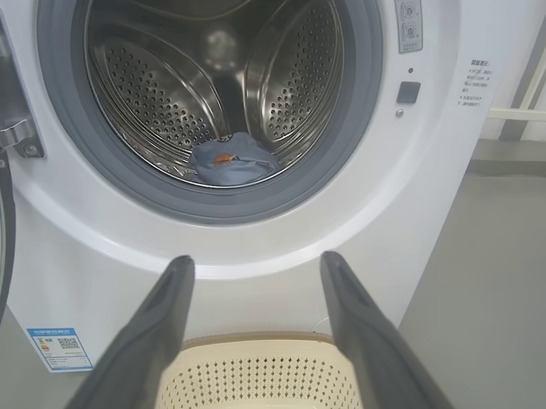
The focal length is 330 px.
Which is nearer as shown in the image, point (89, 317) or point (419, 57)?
point (419, 57)

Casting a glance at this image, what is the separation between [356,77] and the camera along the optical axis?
32.0 centimetres

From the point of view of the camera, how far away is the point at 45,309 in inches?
15.81

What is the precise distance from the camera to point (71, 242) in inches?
13.94

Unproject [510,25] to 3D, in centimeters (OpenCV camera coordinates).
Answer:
(22.2, -16.8, 29.6)

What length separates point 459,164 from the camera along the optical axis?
1.211ft

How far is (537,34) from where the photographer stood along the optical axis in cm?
112.1

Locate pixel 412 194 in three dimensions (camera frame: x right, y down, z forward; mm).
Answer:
(164, -11, 382)

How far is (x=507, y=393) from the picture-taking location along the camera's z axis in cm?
50.6

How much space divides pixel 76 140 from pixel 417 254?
1.404 feet

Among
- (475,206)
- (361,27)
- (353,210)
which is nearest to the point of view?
(361,27)

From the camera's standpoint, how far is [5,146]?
0.884 ft

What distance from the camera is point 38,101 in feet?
0.95

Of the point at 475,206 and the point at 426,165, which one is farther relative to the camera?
the point at 475,206

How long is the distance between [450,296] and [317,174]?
19.63 inches

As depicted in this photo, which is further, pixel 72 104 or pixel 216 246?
pixel 216 246

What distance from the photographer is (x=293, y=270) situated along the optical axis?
1.383ft

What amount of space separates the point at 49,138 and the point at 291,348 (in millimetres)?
386

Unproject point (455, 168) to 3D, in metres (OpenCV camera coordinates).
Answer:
(0.208, -0.040, 0.370)

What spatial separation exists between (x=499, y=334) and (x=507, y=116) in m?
0.97

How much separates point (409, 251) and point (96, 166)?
0.39 m

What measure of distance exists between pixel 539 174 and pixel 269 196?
4.369 ft

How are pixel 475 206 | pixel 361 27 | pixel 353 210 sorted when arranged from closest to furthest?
pixel 361 27 → pixel 353 210 → pixel 475 206
